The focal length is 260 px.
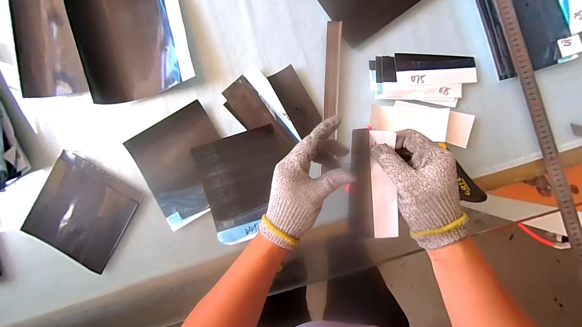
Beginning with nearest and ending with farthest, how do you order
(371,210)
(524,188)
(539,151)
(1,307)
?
(371,210), (539,151), (1,307), (524,188)

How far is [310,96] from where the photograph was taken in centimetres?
49.1

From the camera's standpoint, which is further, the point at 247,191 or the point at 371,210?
the point at 247,191

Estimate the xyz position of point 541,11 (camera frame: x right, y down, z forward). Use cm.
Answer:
(43.0, -26.2, 45.3)

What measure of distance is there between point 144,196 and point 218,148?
168 mm

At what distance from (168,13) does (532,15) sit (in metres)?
0.65

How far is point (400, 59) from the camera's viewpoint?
1.552 feet

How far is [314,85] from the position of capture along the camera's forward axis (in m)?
0.49

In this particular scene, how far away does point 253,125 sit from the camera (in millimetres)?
486

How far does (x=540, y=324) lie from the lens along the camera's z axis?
3.776 ft

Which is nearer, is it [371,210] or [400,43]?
[371,210]

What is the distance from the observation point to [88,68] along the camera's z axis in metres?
0.46

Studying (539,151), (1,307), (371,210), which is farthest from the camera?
(1,307)

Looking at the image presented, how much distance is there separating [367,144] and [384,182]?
51 mm

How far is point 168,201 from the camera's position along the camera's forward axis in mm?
497

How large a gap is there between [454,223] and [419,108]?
0.27m

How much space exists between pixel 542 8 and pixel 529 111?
17.5 cm

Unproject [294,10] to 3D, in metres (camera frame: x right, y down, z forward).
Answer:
(0.006, -0.287, 0.492)

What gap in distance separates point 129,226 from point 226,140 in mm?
250

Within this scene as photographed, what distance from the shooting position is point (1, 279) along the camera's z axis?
493mm

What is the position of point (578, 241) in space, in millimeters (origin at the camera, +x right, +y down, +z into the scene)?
(500, 136, 458)

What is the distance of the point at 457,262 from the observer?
0.887 feet

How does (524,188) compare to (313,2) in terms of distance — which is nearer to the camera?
(313,2)
